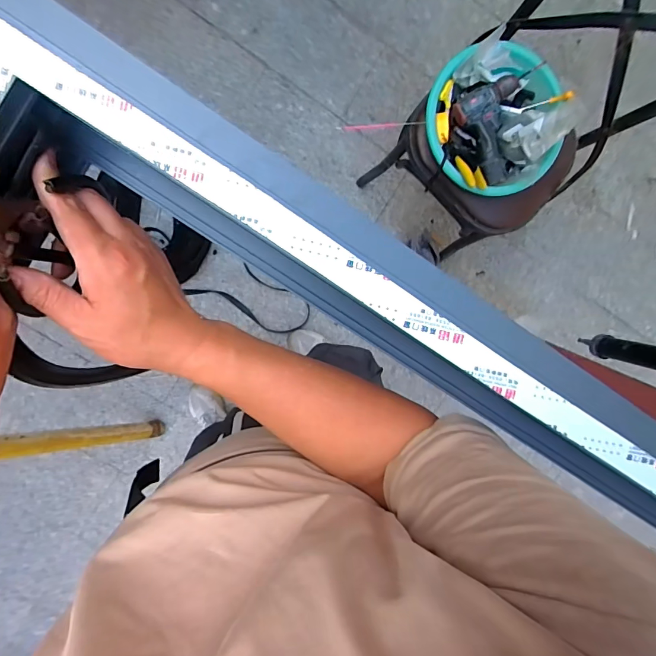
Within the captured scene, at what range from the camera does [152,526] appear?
1.085 ft

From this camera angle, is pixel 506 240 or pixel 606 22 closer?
pixel 606 22

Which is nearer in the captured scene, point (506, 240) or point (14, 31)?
point (14, 31)

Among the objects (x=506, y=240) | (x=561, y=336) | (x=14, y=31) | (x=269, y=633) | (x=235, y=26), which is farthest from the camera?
(x=561, y=336)

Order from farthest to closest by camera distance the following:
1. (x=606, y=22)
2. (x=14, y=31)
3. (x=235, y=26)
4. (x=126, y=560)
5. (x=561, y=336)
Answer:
(x=561, y=336) > (x=235, y=26) > (x=606, y=22) > (x=126, y=560) > (x=14, y=31)

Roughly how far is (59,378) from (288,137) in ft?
4.180

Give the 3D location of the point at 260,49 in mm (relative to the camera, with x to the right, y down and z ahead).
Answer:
(-240, -984, 1416)

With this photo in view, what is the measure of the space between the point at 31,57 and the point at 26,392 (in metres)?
1.481

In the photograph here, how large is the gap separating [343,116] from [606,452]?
4.754 feet

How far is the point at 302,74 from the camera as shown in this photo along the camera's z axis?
4.695 feet

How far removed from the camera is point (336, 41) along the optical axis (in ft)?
4.682

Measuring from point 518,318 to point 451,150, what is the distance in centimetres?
92.2

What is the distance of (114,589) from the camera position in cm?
29.1

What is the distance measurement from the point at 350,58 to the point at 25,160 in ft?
4.815

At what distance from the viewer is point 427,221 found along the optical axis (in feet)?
4.980

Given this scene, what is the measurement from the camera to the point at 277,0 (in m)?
1.393

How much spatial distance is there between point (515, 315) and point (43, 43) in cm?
166.2

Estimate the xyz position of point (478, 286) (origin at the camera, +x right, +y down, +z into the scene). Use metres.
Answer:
(0.615, -0.170, 1.632)

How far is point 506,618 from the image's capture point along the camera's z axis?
17.8 centimetres

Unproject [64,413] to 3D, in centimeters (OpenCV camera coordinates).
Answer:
(-94.4, 30.7, 143.5)

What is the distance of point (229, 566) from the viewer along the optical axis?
0.961 feet

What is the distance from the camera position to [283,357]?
1.203 ft

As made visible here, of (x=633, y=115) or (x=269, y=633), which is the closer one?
(x=269, y=633)
